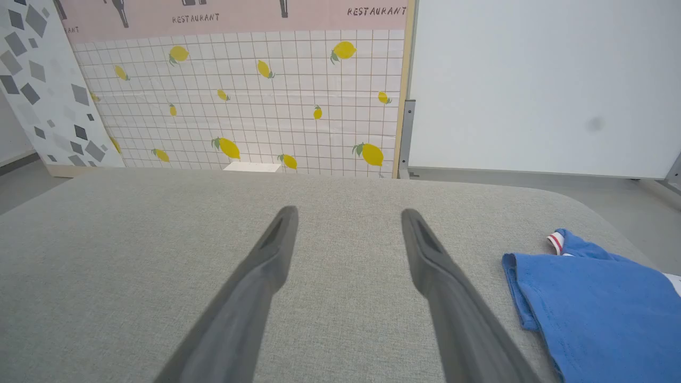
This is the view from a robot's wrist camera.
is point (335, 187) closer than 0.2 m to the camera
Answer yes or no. no
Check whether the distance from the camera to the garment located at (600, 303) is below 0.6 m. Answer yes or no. yes
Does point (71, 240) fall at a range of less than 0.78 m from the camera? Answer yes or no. yes
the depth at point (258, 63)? It's 0.815 m away.
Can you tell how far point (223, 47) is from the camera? The camera is 0.807 m from point (223, 47).
